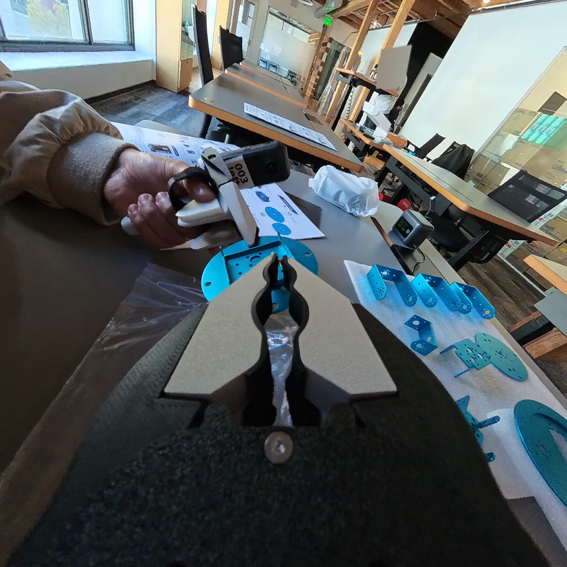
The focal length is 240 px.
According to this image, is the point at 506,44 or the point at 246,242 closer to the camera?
the point at 246,242

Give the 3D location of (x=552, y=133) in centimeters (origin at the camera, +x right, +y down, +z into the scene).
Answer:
(380.6, -211.7, 336.7)

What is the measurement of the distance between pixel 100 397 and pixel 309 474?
0.610ft

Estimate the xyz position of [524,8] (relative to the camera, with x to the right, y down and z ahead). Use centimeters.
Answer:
(397.1, -453.6, 392.2)

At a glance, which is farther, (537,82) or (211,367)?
(537,82)

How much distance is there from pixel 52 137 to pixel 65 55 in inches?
129.29

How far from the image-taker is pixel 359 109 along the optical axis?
4142mm

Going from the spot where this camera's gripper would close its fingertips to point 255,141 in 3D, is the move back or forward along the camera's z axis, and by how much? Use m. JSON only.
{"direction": "forward", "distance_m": 0.849}

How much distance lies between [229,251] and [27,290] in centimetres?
18.0

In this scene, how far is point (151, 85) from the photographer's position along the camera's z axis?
3.713m

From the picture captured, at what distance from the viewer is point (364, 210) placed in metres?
0.566

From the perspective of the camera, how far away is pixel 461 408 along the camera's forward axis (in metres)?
0.237

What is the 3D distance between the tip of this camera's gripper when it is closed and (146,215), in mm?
160

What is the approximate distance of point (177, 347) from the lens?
0.253 feet

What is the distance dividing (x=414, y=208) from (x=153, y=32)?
14.629 ft

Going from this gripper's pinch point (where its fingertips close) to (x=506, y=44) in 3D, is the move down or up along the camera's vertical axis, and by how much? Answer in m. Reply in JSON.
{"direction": "up", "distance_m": 4.111}

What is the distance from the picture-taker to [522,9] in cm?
393.5

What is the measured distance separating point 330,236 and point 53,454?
0.440 m

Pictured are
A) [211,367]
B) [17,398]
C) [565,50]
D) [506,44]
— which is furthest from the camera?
[506,44]

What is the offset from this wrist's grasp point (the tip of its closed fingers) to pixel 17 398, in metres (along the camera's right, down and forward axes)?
(-0.170, 0.089, 0.000)

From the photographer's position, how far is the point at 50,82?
1.889m

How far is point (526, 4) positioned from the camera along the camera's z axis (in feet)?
12.775

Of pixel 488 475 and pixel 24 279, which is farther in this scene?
pixel 24 279

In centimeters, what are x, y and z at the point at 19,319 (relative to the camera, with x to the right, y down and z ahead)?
(-20.4, 2.8, 18.4)

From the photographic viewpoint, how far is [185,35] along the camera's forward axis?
3769 mm

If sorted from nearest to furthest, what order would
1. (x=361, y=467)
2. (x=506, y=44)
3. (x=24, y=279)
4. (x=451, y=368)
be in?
(x=361, y=467) < (x=24, y=279) < (x=451, y=368) < (x=506, y=44)

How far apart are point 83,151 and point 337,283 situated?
0.338 metres
